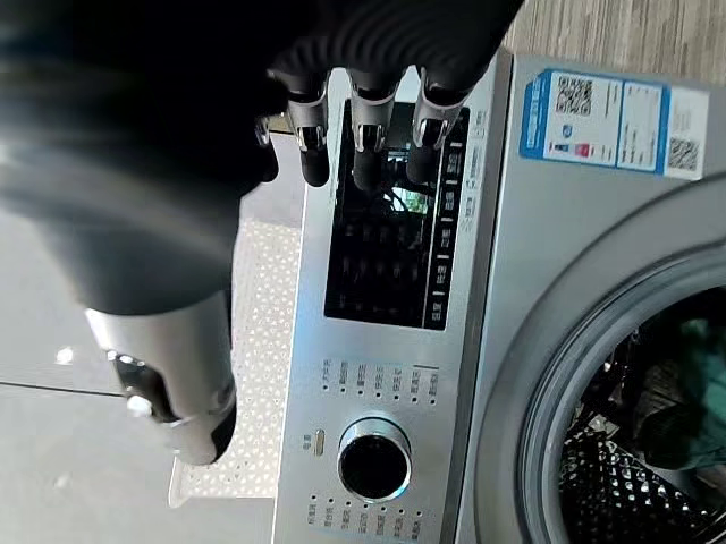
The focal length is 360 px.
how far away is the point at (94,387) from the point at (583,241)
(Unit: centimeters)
About 64 cm, straight-line.
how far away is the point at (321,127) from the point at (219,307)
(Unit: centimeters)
About 11 cm, straight-line.
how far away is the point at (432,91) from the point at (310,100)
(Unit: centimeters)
About 5 cm, straight-line.
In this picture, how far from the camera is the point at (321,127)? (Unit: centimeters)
The point at (321,127) sits about 16 cm away.
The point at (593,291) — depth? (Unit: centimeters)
Its depth is about 27 cm.
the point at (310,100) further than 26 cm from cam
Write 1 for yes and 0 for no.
0
